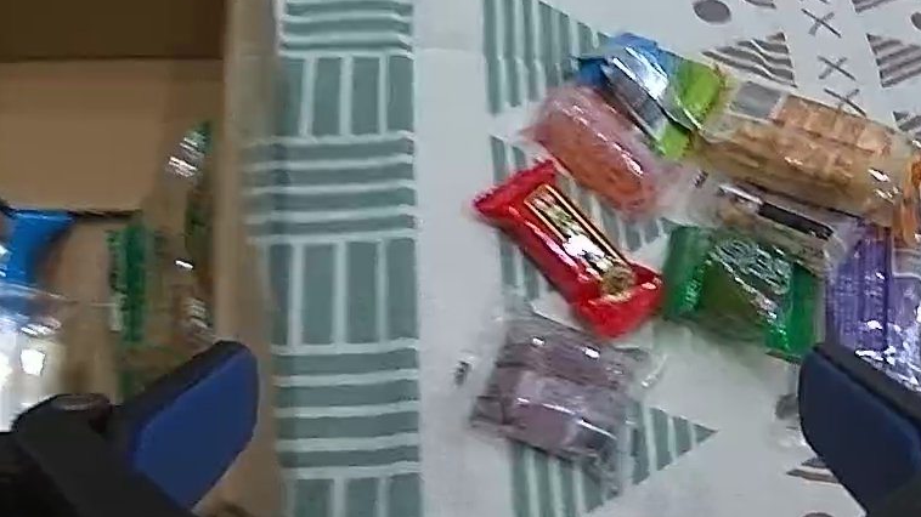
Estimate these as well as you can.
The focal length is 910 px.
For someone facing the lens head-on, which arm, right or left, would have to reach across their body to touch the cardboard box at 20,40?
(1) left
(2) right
1
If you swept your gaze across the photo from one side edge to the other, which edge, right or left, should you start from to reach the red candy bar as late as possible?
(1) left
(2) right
1
